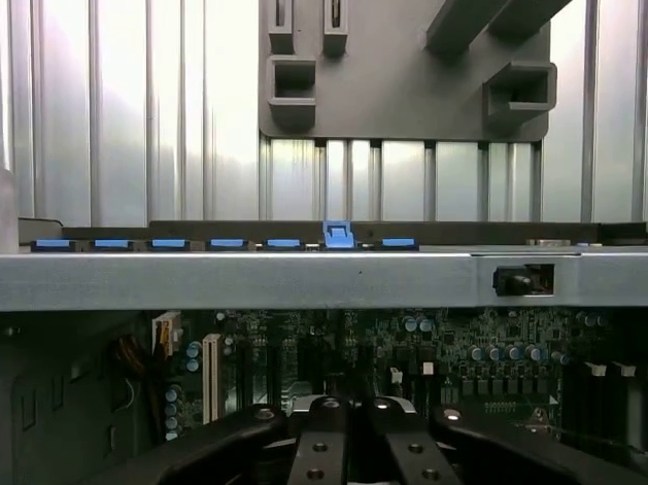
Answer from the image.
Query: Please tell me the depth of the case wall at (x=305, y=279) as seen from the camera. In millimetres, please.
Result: Looks like 125 mm.
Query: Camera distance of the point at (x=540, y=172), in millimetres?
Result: I'd say 302 mm.
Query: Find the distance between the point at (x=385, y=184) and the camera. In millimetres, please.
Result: About 297 mm from the camera.
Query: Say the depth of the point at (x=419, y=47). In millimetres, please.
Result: I'd estimate 295 mm.
